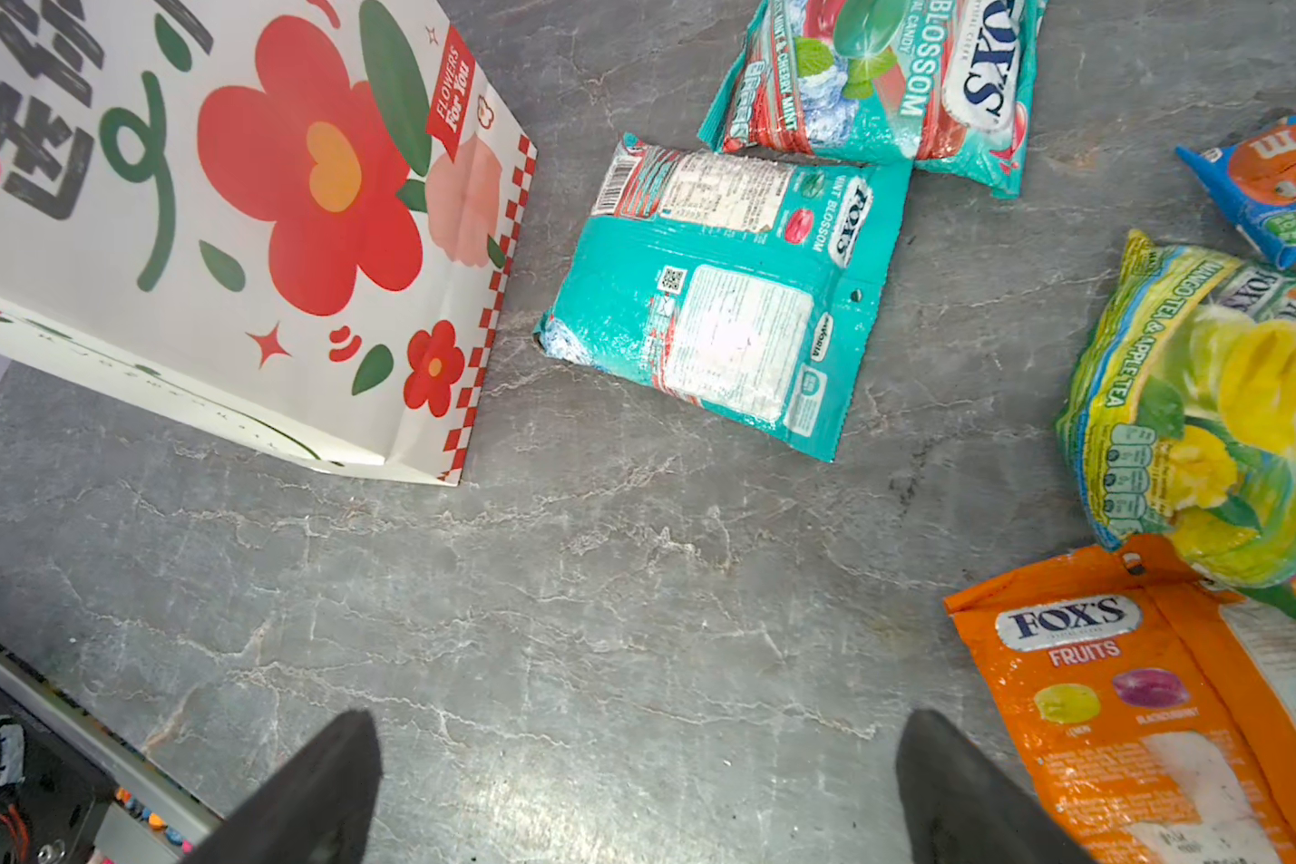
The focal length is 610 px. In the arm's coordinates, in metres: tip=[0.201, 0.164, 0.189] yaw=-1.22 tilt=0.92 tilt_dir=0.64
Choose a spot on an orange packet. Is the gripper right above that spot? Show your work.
Orange packet: at (1169, 769)
Spot straight below the gripper: (785, 696)
Offset right in the image ≈ 0.113 m
Offset up in the image ≈ -0.017 m
Image right, in the arm's axes = (cos(yaw), sin(yaw)) = (cos(-1.22), sin(-1.22)) = (0.344, -0.939)
Image up, in the arm's axes = (-sin(yaw), cos(yaw)) = (0.939, 0.344)
Move = offset right × image right + offset up × image up = 0.113 × (0.344, -0.939) + (-0.017) × (0.939, 0.344) = (0.023, -0.112) m
New position = tip + move = (0.201, 0.164) + (0.023, -0.112) = (0.224, 0.052) m
Length of the move = √(0.023² + (-0.112)²) = 0.114 m
Lined up (within 0.02 m)? 0.114 ≥ 0.02, so no
